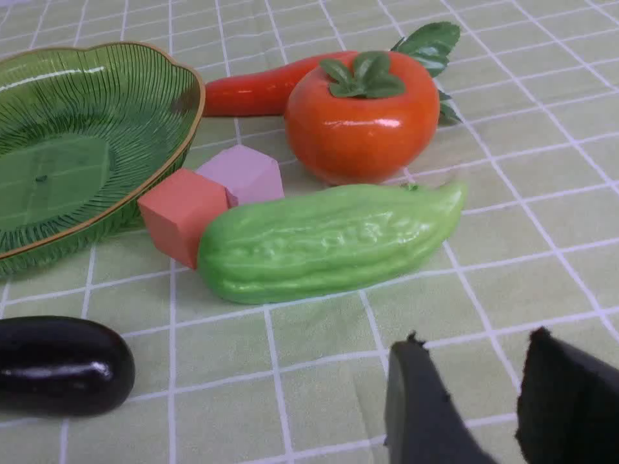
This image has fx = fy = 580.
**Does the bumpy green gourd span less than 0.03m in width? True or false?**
False.

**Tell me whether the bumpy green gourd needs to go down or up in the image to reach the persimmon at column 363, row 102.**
up

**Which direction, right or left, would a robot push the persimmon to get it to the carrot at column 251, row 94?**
left

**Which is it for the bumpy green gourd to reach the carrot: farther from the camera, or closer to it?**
farther

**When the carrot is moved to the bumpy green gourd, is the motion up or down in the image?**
down

